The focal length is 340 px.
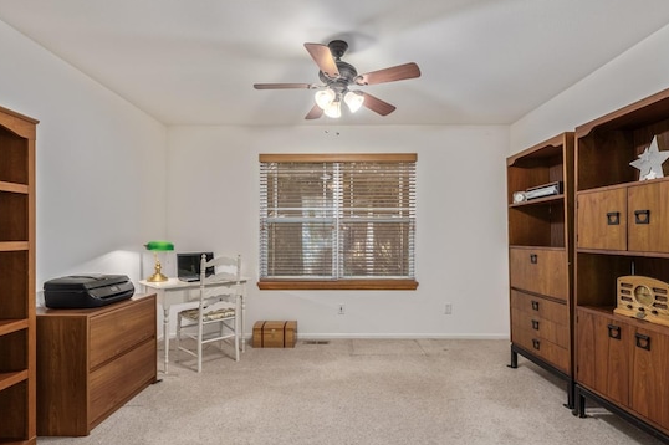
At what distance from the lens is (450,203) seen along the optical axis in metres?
4.12

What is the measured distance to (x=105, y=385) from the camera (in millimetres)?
2248

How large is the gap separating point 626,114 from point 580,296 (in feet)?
3.94

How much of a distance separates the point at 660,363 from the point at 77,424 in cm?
333

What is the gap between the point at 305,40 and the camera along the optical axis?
7.76 feet

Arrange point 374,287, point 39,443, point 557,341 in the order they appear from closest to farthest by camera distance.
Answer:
point 39,443 → point 557,341 → point 374,287

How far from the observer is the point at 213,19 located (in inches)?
85.0

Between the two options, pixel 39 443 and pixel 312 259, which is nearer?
pixel 39 443

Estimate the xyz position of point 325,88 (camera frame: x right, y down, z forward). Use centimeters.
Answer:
(-6, -93, 245)

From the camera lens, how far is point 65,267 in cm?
266

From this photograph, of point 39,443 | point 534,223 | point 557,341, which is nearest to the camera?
point 39,443

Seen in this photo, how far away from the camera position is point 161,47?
2500 mm

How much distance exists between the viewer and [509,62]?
267cm

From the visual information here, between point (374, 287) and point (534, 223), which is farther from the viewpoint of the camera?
point (374, 287)

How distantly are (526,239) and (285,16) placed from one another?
8.94 feet

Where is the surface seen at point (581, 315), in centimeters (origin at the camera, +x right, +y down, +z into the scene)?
(170, 64, 232)

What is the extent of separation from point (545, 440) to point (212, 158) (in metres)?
4.07

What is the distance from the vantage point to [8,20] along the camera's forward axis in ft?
7.24

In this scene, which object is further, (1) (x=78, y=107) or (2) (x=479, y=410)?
(1) (x=78, y=107)

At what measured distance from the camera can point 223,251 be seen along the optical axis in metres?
4.13

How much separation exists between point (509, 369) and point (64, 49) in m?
4.41

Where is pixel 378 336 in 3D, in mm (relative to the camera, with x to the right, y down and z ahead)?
(530, 1363, 4049)

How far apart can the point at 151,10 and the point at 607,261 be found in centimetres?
337
